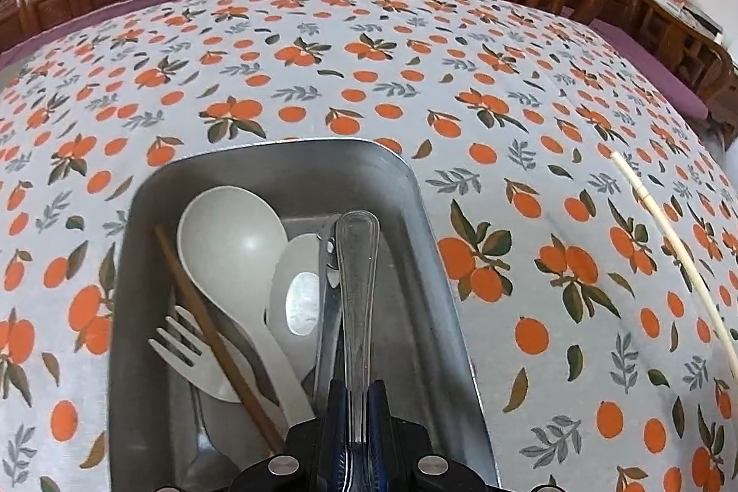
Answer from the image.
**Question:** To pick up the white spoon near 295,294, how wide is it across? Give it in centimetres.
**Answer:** 2.3 centimetres or so.

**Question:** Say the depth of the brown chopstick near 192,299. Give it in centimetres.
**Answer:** Around 14.9 centimetres.

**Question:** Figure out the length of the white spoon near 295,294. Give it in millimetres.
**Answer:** close to 56 millimetres

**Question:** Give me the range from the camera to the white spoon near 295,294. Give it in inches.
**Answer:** The white spoon near 295,294 sits about 6.5 inches away.

